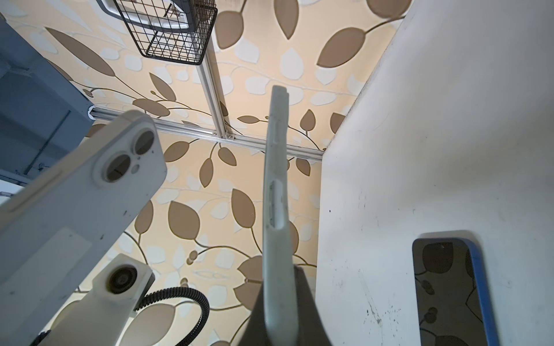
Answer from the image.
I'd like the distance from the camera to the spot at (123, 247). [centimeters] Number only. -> 61.9
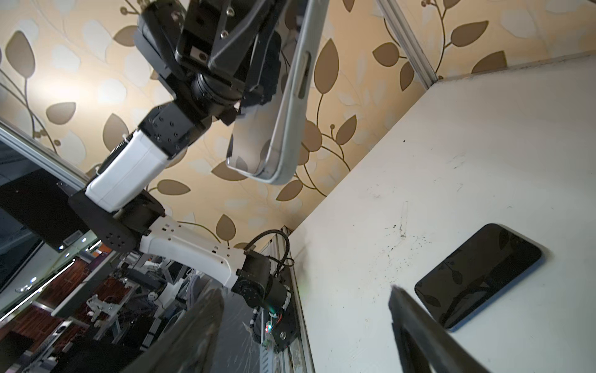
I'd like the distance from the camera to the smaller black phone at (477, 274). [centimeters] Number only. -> 27.3
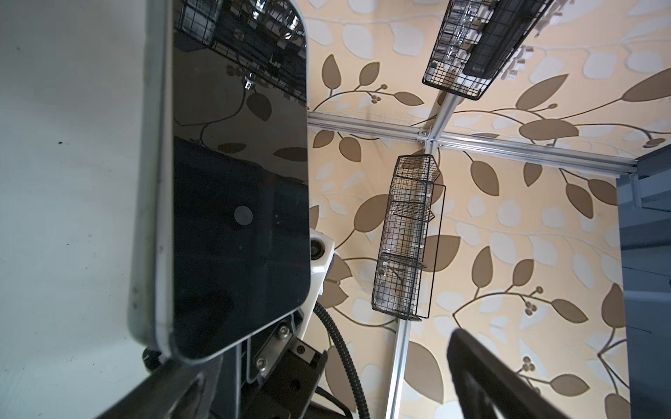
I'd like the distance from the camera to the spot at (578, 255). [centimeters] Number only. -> 63.0
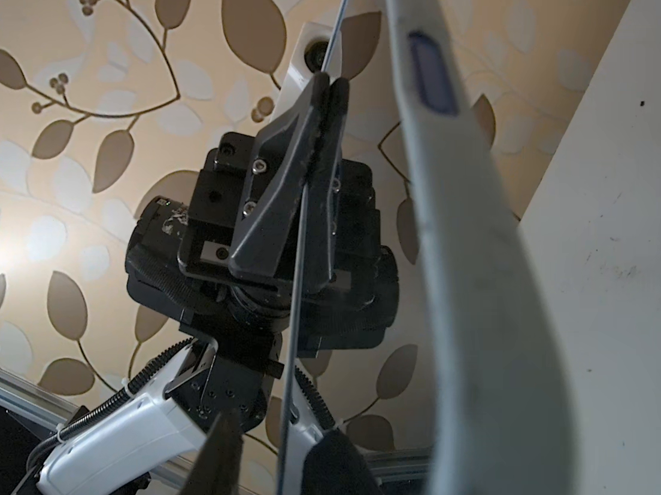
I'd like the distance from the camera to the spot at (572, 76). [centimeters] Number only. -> 63.5
